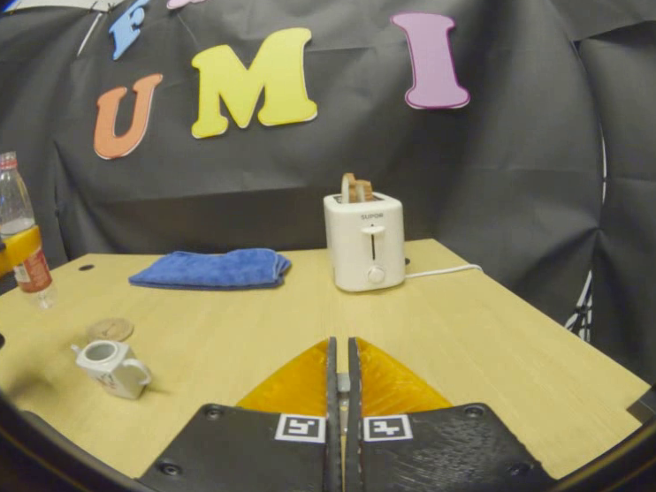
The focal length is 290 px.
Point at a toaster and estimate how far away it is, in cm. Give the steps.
Position in the image: (365, 241)
Edge pixels: (327, 244), (403, 240)
Apparent span = sqrt((403 - 327)^2 + (244 - 240)^2) = 76 px
Real span ≈ 13.1 cm
Distance from the camera = focal length * real span / apparent span = 290 * 13.1 / 76 = 50.0 cm
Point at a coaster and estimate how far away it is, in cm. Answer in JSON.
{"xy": [110, 329], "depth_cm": 34.7}
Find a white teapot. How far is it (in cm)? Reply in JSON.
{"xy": [112, 367], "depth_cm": 18.5}
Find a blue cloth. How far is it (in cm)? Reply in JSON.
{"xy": [211, 268], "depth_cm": 60.5}
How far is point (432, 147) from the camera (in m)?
0.671
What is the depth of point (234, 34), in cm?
64.1
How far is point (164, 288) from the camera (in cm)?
54.7
